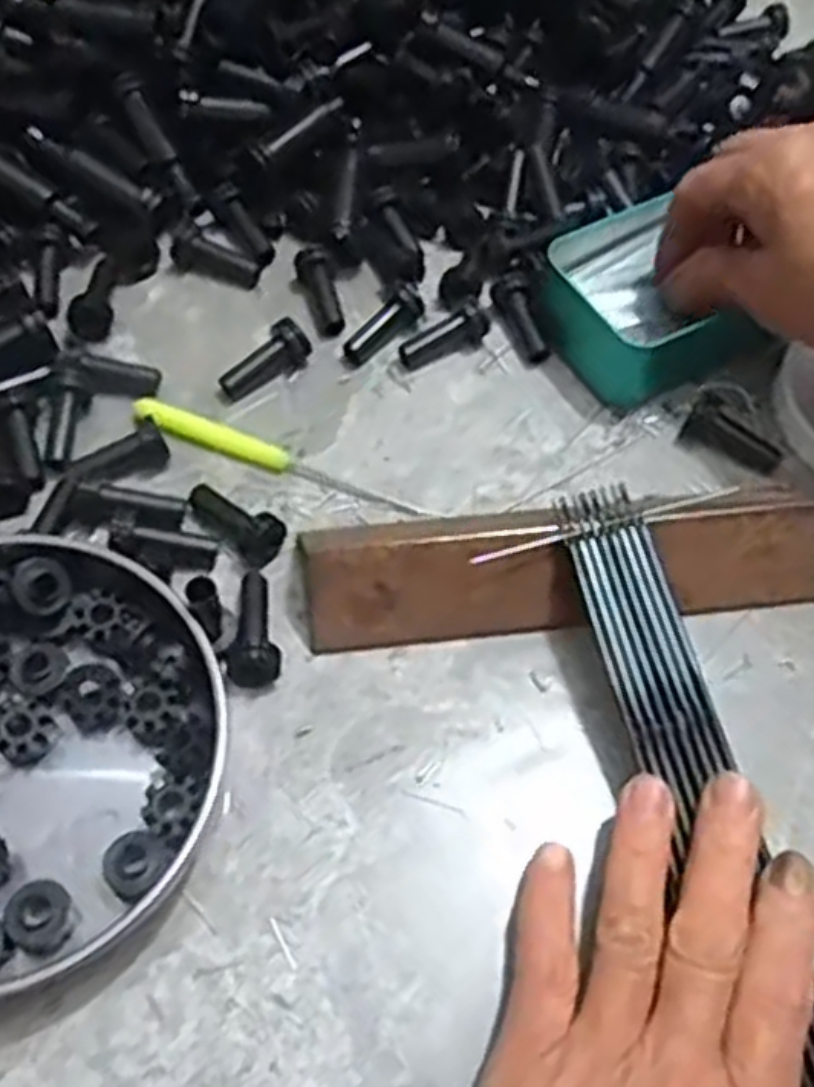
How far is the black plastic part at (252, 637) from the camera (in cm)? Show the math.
Edges: (244, 573), (261, 690)
Actual size ≈ 4.0 cm
Apparent size = √((261 - 244)² + (690 - 573)²) = 118 px
Focal length ≈ 1050 px
Distance from the camera = focal length · actual size / apparent size = 1050 · 4.0 / 118 = 35.6 cm
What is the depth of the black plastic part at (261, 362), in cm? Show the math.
Edges: (229, 403), (303, 329)
Actual size ≈ 4.1 cm
Apparent size = √((303 - 229)² + (403 - 329)²) = 105 px
Distance from the camera = focal length · actual size / apparent size = 1050 · 4.1 / 105 = 41.0 cm
